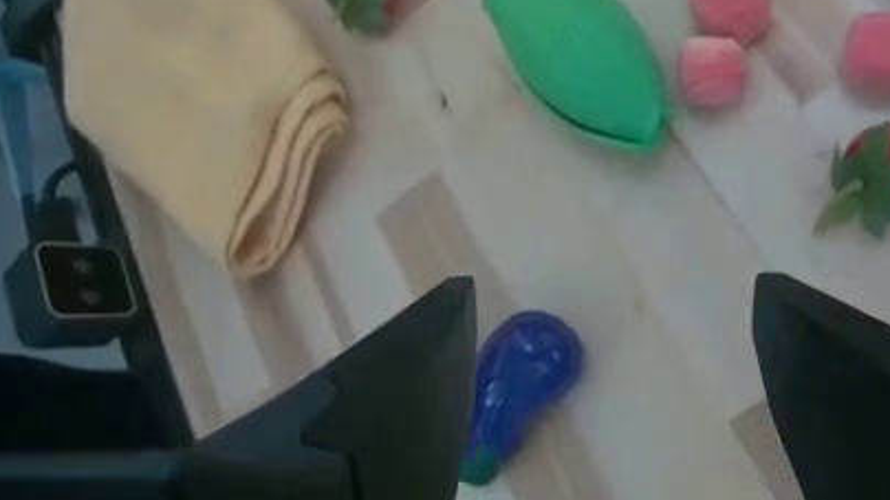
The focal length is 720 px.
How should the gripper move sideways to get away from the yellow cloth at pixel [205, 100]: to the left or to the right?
Right.

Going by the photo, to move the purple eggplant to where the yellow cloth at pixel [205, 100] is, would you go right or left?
Left.

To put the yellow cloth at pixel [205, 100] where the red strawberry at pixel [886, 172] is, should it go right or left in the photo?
Right.

